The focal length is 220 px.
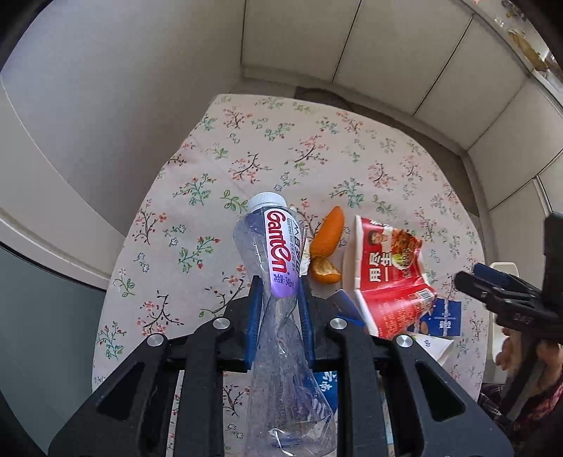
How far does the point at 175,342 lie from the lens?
0.07 m

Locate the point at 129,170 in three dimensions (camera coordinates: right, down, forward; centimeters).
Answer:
(-31.1, -12.2, 35.5)

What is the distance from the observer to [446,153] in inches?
32.93

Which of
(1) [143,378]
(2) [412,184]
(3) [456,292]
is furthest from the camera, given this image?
(2) [412,184]

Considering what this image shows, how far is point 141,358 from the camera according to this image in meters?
0.05

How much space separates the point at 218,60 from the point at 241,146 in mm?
526

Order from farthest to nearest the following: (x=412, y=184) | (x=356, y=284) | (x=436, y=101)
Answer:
(x=436, y=101), (x=412, y=184), (x=356, y=284)

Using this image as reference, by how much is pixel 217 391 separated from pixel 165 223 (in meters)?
0.23

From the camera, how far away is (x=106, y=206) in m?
0.31

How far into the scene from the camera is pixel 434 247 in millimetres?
283

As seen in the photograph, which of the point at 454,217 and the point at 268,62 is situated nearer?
the point at 454,217

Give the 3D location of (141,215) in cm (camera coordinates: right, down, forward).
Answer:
(-17.6, -1.9, 23.5)

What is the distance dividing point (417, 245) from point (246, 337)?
22.6cm

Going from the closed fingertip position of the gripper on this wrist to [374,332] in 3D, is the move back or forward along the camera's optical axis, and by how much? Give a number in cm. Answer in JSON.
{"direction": "forward", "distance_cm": 4.2}

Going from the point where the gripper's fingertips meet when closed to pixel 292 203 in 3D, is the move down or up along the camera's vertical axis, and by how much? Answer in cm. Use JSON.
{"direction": "up", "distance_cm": 6.8}

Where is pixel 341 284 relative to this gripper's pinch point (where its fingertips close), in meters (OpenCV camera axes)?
(0.071, 0.029, 0.109)

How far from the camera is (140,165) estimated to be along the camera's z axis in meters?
0.39

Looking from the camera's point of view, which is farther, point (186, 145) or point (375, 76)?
point (375, 76)

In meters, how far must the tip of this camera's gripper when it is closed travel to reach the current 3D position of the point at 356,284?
0.12

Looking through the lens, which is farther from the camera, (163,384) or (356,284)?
(356,284)

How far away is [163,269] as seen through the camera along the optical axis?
0.22 metres

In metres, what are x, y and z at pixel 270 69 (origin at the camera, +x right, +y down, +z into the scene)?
(-0.044, -0.699, 0.759)

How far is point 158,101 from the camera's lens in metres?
0.36

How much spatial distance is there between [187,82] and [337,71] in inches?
23.50

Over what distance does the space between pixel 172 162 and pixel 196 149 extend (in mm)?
41

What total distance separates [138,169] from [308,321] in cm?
47.2

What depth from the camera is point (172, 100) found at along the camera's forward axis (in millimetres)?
416
